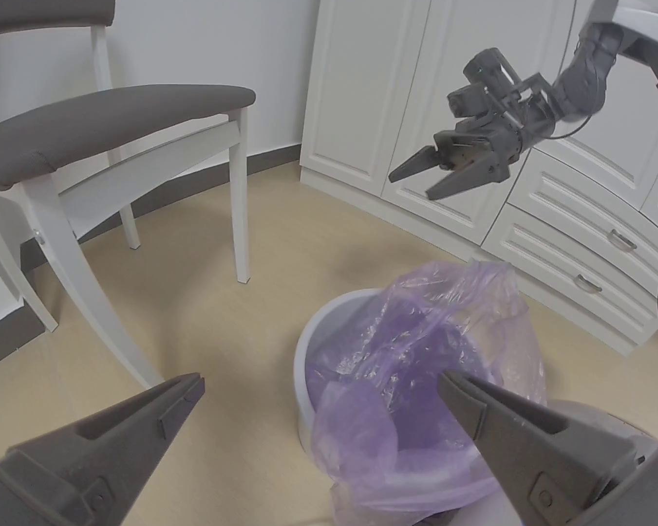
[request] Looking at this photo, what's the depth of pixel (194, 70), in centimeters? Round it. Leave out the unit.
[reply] 63
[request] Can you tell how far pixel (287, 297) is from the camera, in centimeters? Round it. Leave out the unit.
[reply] 60
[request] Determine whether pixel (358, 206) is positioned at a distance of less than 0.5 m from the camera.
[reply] No
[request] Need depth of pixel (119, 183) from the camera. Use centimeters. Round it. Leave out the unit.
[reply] 18
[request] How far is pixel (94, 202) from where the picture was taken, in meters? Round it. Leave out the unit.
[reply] 0.16
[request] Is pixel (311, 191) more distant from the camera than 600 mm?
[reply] Yes
